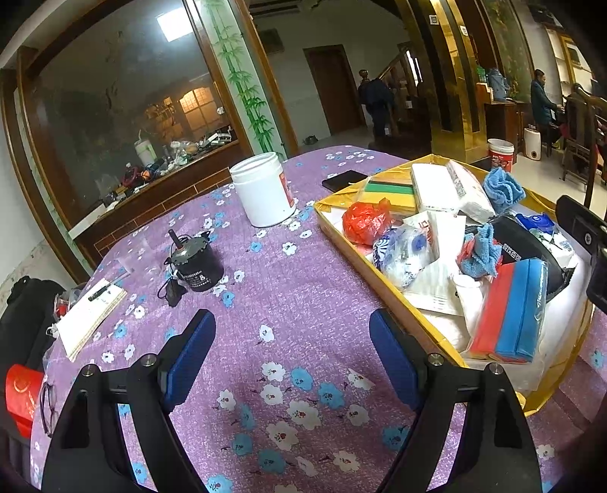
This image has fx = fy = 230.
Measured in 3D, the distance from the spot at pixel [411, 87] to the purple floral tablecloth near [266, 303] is 393.9cm.
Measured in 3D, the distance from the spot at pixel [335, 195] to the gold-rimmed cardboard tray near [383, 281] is 17.4cm.
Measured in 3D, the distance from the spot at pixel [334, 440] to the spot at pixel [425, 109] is 342.5cm.
